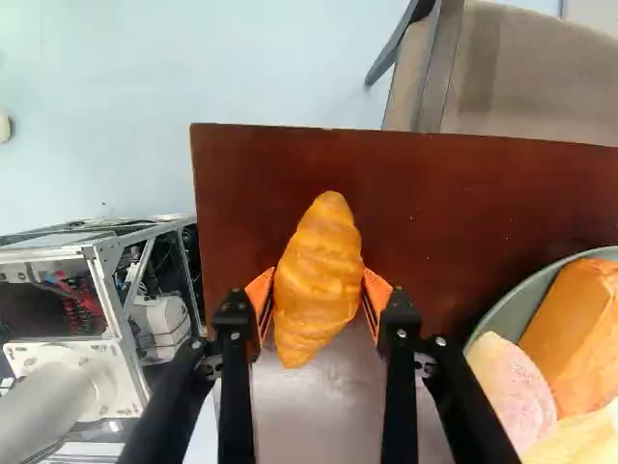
the plate at (502,313) observed depth (cm)	21
lens-to-surface at (93,190) distance (cm)	89
far object the surface at (174,225) vs the dark table at (415,207)	surface at (174,225)
estimated depth of the surface at (570,328) (cm)	17
